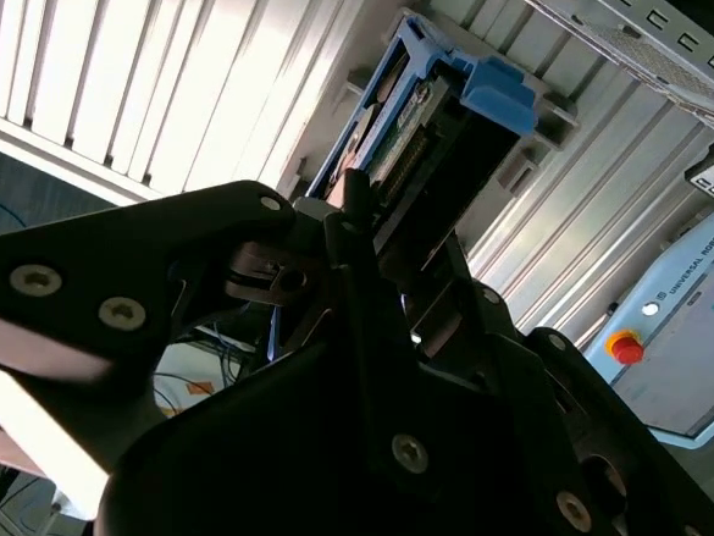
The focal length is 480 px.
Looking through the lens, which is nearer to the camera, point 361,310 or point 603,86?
point 361,310

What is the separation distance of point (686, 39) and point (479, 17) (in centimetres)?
18.6

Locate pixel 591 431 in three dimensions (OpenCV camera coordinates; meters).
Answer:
(0.049, 0.034, 0.102)

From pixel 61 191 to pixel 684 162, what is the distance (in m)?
1.493

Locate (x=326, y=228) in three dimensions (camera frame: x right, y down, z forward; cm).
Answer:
(-0.7, -0.9, 11.2)

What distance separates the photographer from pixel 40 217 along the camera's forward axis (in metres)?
1.426

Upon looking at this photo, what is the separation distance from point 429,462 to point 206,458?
29 millimetres

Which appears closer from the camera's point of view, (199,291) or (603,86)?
(199,291)

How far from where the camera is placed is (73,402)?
0.067 meters

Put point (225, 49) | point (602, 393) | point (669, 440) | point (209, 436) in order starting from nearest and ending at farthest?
point (209, 436), point (602, 393), point (225, 49), point (669, 440)

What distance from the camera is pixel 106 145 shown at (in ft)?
1.520

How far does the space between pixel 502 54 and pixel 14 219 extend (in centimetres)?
154.3

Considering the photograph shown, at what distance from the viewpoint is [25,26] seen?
16.04 inches

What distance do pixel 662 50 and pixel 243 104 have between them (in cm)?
32.7

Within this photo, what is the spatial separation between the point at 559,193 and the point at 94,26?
17.81 inches

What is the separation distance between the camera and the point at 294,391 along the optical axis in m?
0.076

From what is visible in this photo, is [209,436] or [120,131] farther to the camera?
[120,131]

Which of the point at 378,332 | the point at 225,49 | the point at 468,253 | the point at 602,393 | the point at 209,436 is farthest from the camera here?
the point at 468,253

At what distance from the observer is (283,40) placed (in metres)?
0.409

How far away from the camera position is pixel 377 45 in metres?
0.406

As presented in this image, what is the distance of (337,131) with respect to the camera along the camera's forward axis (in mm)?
441

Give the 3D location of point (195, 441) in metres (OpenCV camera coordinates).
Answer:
(-0.021, 0.022, 0.062)

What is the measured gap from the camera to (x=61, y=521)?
6.724 feet
